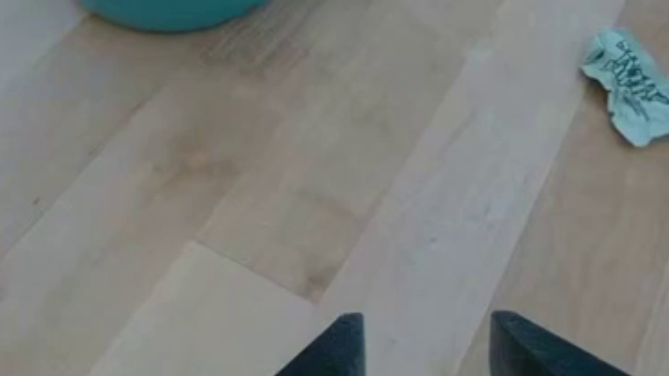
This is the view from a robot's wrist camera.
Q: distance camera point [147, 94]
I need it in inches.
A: Depth: 8.7 inches.
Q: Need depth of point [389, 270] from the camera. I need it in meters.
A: 0.185 meters from the camera.
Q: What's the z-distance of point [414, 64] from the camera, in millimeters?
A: I'd estimate 232 millimeters.
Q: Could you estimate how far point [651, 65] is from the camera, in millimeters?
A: Its depth is about 229 millimeters.
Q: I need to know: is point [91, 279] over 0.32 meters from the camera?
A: No.
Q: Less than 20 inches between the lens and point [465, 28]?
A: Yes.
